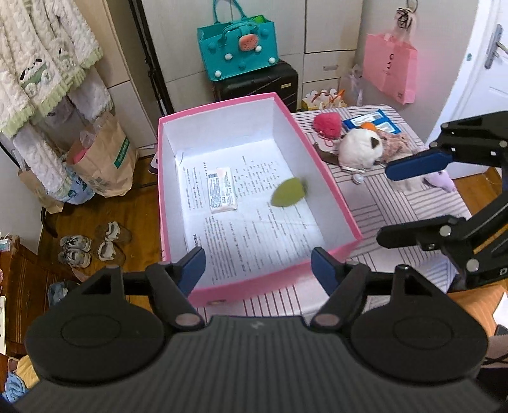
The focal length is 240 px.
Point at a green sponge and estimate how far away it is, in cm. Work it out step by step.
Position in the image: (290, 191)
Endpoints: (271, 201), (303, 185)
Span in the image = sqrt((303 - 271)**2 + (201 - 185)**2) = 36 px
Real span ~ 5.7 cm
Depth = focal length * real span / span in the image = 240 * 5.7 / 36 = 38.0 cm
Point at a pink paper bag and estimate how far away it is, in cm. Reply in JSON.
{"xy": [390, 60], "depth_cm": 82.0}
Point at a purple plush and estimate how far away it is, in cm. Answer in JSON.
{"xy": [440, 179], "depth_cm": 37.1}
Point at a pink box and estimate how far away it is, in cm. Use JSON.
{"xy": [258, 247], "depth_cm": 34.5}
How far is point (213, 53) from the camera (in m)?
0.76
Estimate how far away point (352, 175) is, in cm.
41.9
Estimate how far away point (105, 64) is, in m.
0.84
